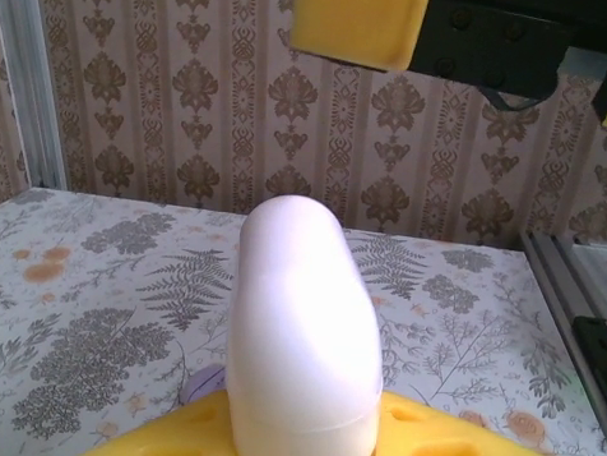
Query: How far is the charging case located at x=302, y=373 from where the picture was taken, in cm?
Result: 5.8cm
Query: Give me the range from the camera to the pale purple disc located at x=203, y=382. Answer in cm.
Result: 36.4cm
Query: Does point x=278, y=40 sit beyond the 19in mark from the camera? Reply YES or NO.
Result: YES
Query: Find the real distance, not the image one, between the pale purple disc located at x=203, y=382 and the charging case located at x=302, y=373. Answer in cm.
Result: 33.0cm
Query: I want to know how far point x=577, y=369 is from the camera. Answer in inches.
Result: 17.2in
